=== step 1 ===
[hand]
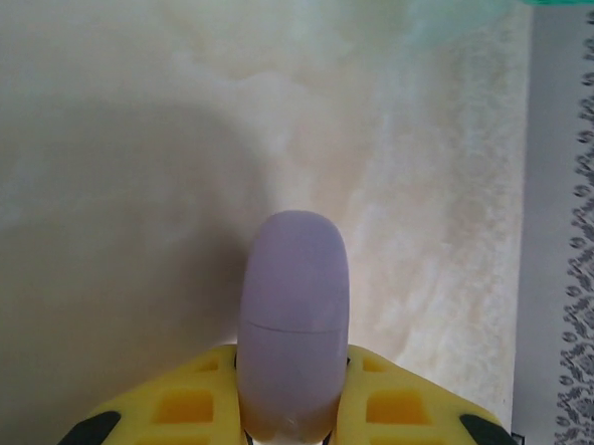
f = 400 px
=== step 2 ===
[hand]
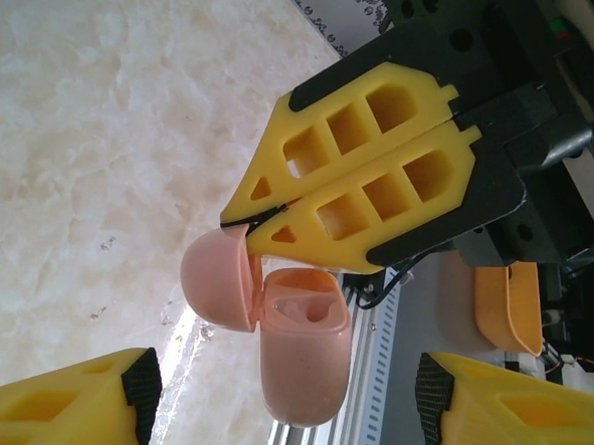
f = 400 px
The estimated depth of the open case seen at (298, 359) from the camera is 8.3 centimetres.
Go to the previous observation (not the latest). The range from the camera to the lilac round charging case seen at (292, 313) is 6.9 centimetres.
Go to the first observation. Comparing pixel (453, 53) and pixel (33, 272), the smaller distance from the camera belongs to pixel (33, 272).
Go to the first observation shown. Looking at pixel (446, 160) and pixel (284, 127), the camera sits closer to pixel (284, 127).
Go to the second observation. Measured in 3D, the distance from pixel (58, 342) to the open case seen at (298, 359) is 25.1 centimetres.
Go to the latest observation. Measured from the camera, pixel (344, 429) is 43.2 centimetres away.
